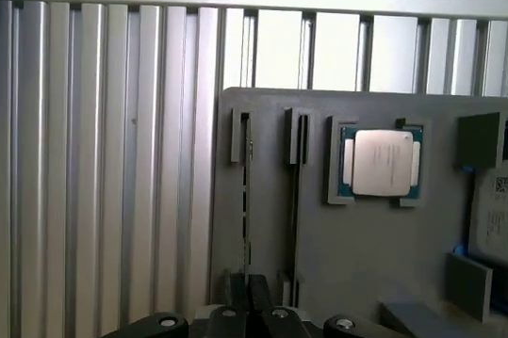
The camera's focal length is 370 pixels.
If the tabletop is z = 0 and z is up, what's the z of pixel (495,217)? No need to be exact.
3 cm.
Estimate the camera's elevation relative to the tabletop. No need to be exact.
26 cm.
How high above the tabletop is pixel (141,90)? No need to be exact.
0 cm.
